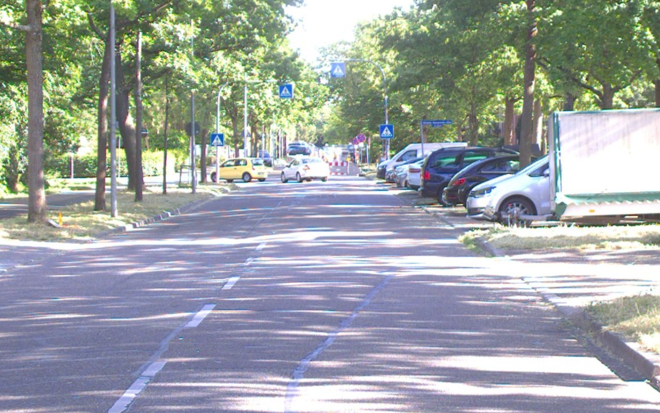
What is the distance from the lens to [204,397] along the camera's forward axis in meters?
12.8

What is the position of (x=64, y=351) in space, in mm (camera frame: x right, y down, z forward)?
(-2139, 1162, 16114)

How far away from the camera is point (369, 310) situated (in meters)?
20.0

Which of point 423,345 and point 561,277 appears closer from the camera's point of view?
point 423,345

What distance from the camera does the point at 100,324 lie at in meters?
18.8

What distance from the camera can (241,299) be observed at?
21.5m

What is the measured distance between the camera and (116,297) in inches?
881

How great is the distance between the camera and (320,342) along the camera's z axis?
16.4 meters

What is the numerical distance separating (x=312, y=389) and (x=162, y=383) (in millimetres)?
1063

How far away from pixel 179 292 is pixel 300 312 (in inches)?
144

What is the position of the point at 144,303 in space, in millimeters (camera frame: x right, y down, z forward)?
(-1965, 1023, 21132)

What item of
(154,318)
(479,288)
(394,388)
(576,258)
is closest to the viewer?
(394,388)

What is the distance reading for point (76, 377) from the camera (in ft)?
46.5

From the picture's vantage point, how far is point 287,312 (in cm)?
1960

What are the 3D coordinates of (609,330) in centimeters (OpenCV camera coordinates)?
(250, 110, 1780)

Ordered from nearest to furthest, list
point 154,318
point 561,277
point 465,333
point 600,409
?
point 600,409 → point 465,333 → point 154,318 → point 561,277

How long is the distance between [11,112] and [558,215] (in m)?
39.0

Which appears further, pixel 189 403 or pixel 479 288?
pixel 479 288

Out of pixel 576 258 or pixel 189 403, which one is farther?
pixel 576 258

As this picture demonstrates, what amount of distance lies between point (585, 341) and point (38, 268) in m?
14.1

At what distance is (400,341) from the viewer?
54.0ft

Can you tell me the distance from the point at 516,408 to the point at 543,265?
14.9 metres

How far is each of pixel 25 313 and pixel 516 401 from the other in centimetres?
901
